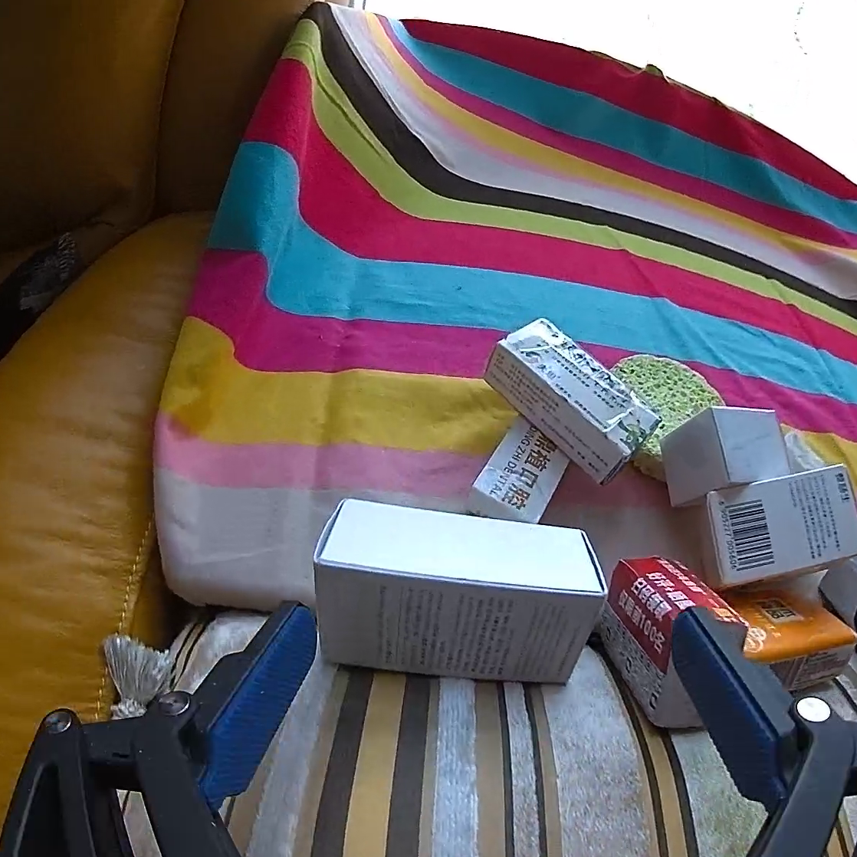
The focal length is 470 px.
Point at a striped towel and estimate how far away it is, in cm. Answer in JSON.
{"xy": [433, 188], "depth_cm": 34.0}
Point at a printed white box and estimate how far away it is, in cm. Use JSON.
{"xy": [425, 592], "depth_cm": 12.6}
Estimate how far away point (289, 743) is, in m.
0.11
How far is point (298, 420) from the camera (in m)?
0.20
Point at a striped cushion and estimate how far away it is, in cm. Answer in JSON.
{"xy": [404, 803], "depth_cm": 9.8}
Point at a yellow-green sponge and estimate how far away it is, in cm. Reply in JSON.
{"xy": [676, 392], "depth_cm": 24.1}
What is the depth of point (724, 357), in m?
0.30
